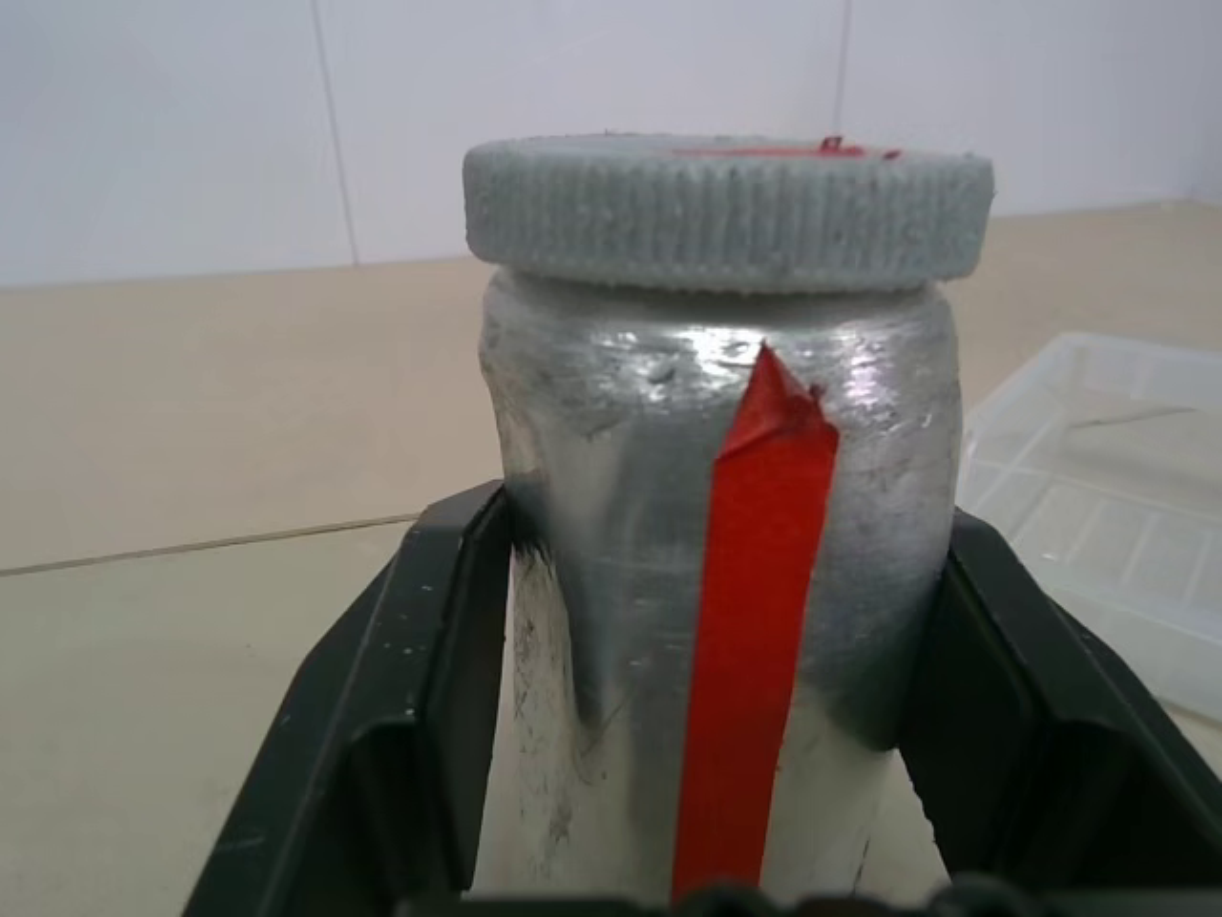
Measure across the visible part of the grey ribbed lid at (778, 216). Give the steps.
True size ≈ 4.6 cm
Endpoints: (465, 204), (986, 224)
Size in the image = √((986 - 465)² + (224 - 204)²) = 521 px
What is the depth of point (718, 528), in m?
0.06
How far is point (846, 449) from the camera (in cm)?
6.2
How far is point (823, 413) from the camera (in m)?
0.06
